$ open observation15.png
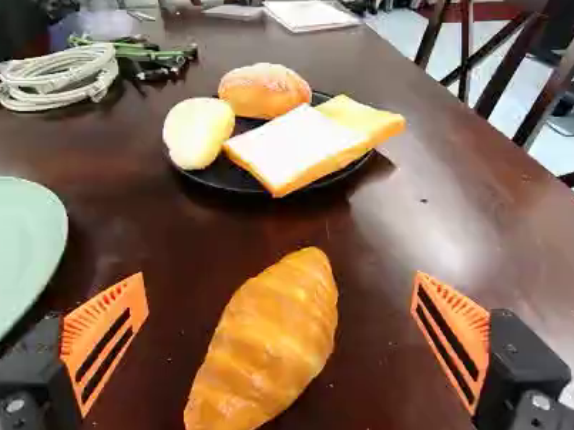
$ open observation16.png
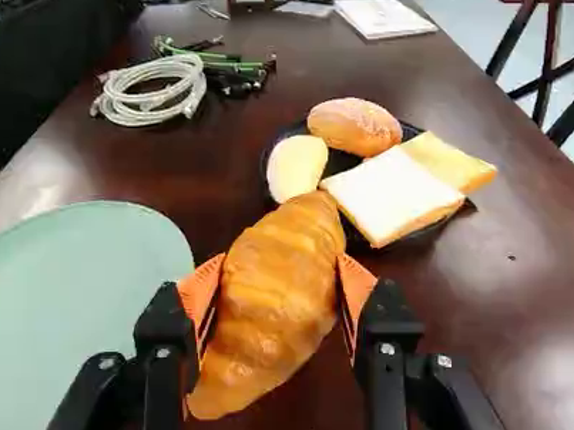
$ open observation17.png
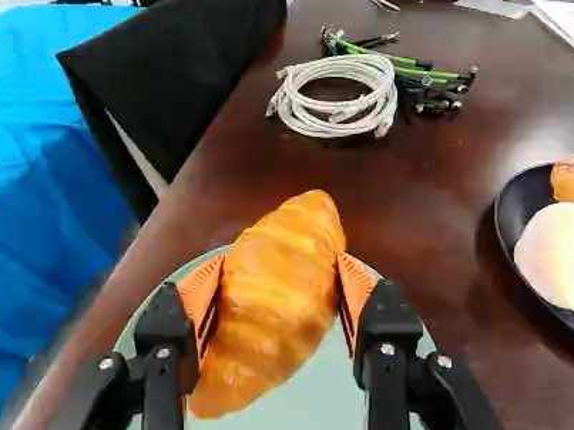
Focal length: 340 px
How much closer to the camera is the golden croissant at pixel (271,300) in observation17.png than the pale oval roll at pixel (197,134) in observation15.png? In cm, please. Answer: 19 cm
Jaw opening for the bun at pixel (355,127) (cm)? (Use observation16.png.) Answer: 7 cm
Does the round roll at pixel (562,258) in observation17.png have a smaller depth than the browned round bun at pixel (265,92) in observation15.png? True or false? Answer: true
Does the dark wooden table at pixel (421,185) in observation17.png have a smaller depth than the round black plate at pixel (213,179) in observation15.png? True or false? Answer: false
